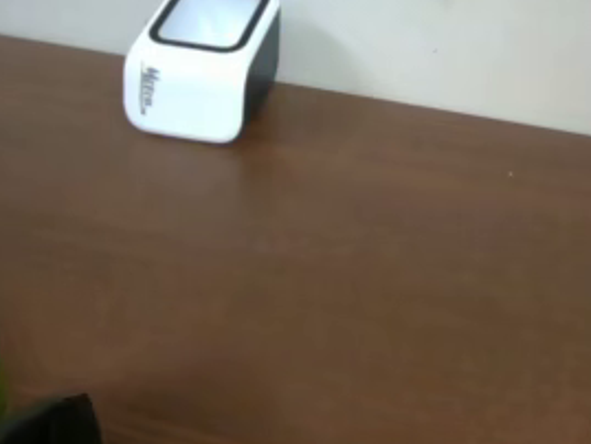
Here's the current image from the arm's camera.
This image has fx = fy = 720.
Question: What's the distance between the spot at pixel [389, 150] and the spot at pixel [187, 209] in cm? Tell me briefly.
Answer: Looks like 16.6 cm.

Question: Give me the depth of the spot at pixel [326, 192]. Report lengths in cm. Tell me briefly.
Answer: It's roughly 49.6 cm from the lens.

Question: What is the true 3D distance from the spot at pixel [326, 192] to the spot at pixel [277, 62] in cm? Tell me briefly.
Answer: 18.6 cm

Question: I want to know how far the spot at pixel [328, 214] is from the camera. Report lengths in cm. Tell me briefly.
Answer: 47.1 cm.

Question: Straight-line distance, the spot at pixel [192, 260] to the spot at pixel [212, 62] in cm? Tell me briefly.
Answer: Estimated: 16.7 cm.

